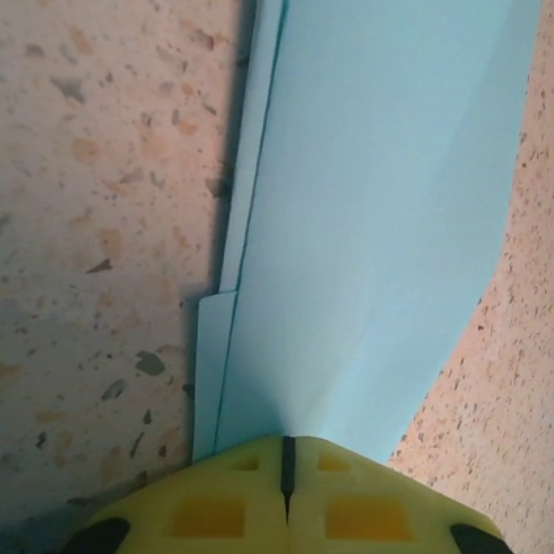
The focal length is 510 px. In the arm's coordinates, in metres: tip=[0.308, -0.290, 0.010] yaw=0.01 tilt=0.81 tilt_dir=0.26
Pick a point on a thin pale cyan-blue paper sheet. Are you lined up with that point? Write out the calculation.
Thin pale cyan-blue paper sheet: pixel (390, 67)
Spot straight below the gripper: (277, 456)
Error right in the picture ≈ 0.028 m
Error up in the picture ≈ 0.070 m
Picture right, in the arm's axes = (cos(yaw), sin(yaw)) = (cos(0.01), sin(0.01)) = (1.000, 0.010)
Picture up, in the arm's axes = (-sin(yaw), cos(yaw)) = (-0.010, 1.000)
Move = error right × picture right + error up × picture up = 0.028 × (1.000, 0.010) + 0.070 × (-0.010, 1.000) = (0.027, 0.070) m
New position = tip + move = (0.308, -0.290) + (0.027, 0.070) = (0.335, -0.220) m
Distance to move = √(0.027² + 0.070²) = 0.075 m
Lined up (within 0.02 m)? 0.075 ≥ 0.02, so no
